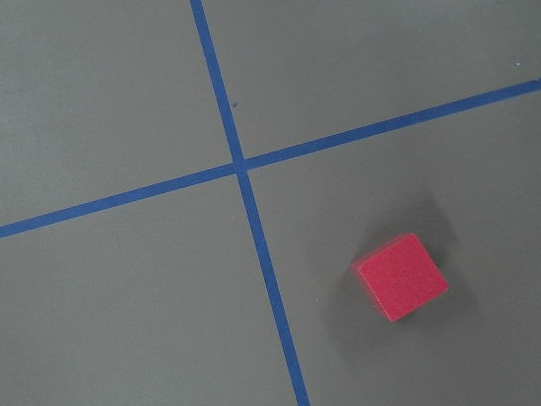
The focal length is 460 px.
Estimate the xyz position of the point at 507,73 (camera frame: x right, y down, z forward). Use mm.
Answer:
(208, -113, 405)

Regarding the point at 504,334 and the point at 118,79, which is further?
the point at 118,79

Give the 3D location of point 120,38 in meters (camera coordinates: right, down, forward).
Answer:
(-0.137, -0.151, 0.419)

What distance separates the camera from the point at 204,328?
0.394 meters

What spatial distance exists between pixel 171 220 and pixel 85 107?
5.15 inches

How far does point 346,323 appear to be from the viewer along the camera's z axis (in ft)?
1.281

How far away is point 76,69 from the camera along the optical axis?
418 mm

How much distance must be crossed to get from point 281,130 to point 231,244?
4.35 inches

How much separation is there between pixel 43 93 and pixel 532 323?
1.555 feet

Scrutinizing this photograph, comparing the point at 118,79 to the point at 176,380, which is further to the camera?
the point at 118,79

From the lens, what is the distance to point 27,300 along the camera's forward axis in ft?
1.315

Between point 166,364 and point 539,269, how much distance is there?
12.92 inches

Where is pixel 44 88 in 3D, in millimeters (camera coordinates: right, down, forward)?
(-207, -105, 417)

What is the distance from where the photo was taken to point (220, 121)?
16.12 inches

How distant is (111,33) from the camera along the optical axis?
1.377 feet

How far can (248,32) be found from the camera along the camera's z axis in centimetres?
41.6

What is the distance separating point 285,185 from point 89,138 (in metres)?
0.182

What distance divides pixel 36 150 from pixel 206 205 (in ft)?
0.537

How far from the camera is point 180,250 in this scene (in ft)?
1.313

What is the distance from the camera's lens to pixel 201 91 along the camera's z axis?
1.353 ft
